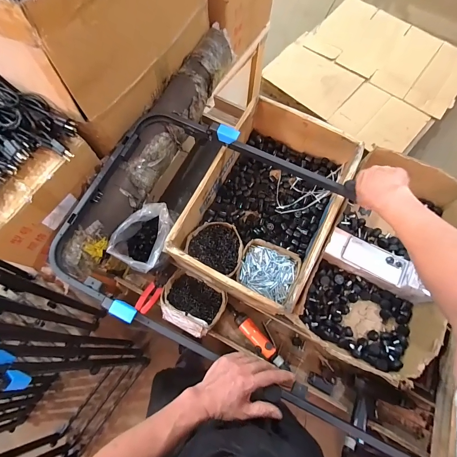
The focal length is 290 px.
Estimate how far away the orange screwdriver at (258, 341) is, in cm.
81.9
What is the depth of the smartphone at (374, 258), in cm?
79.4
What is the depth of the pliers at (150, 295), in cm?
84.8
